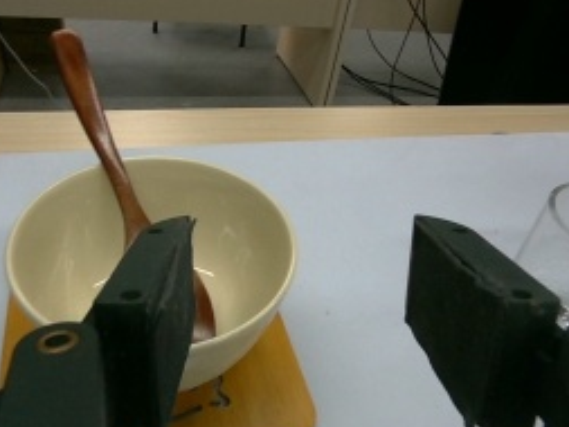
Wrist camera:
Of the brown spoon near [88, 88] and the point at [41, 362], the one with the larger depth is the brown spoon near [88, 88].
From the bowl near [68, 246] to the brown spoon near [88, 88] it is 81 millimetres.
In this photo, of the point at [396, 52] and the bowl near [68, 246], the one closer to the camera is the bowl near [68, 246].
